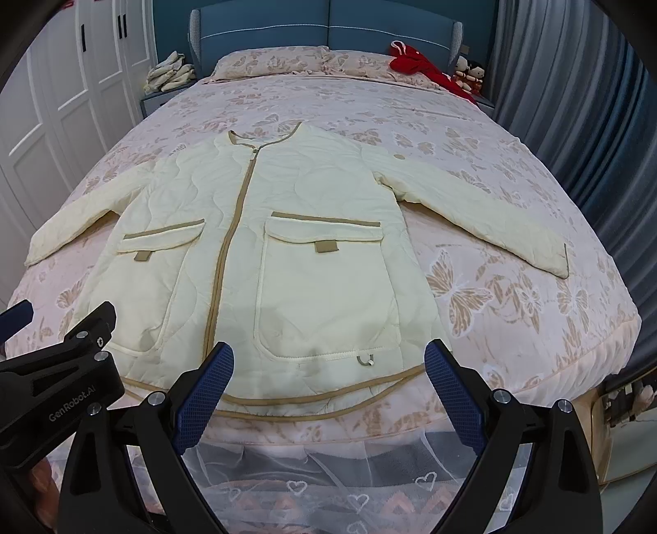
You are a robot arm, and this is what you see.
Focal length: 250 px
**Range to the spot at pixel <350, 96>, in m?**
0.820 m

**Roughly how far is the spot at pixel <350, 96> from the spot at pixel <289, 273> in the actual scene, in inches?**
34.9 in

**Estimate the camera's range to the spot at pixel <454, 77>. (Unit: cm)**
134.3 cm

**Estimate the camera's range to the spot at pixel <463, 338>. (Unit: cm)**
27.9 cm

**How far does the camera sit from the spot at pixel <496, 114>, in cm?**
134.7 cm

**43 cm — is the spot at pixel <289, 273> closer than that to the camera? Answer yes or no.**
yes

